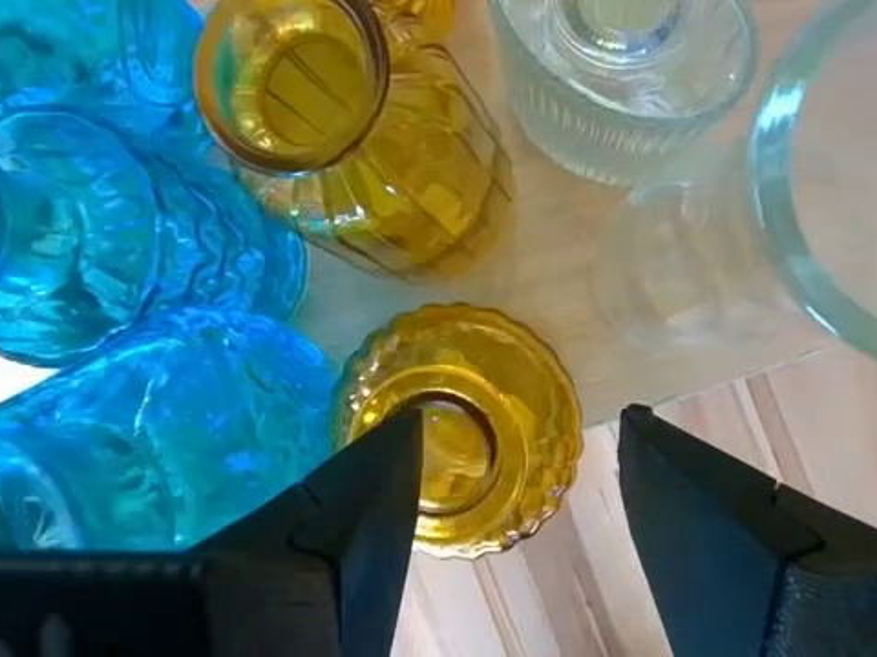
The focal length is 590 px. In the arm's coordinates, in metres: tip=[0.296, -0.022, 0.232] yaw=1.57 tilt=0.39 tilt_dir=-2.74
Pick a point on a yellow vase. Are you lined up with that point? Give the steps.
Yellow vase: pixel (455, 362)
Spot straight below the gripper: (532, 427)
Offset right in the picture ≈ -0.015 m
Offset up in the picture ≈ 0.014 m
Picture right, in the arm's axes = (cos(yaw), sin(yaw)) = (cos(1.57), sin(1.57)) = (0.001, 1.000)
Picture up, in the arm's axes = (-sin(yaw), cos(yaw)) = (-1.000, 0.001)
Move = offset right · picture right + offset up · picture up = -0.015 · (0.001, 1.000) + 0.014 · (-1.000, 0.001) = (-0.014, -0.015) m
New position = tip + move = (0.296, -0.022) + (-0.014, -0.015) = (0.282, -0.037) m
Distance to move = √((-0.014)² + (-0.015)²) = 0.021 m
Lined up (within 0.02 m)? 0.021 ≥ 0.02, so no
